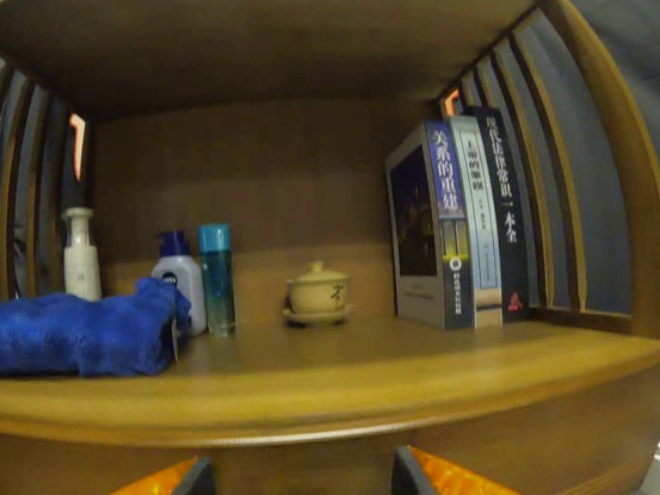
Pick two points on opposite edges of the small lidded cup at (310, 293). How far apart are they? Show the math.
Physical size ≈ 6.7 cm
Edge pixels: (288, 293), (347, 293)
Size in pixels = 347 − 288 = 59 px
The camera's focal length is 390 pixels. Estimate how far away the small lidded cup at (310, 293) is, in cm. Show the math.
Distance from the camera = focal length × physical size / size in pixels = 390 × 6.7 / 59 = 44.3 cm
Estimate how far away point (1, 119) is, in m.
0.26
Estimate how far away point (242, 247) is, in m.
0.50
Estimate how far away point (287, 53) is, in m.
0.36
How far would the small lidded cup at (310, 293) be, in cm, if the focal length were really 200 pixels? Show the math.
Distance from the camera = focal length × physical size / size in pixels = 200 × 6.7 / 59 = 22.7 cm
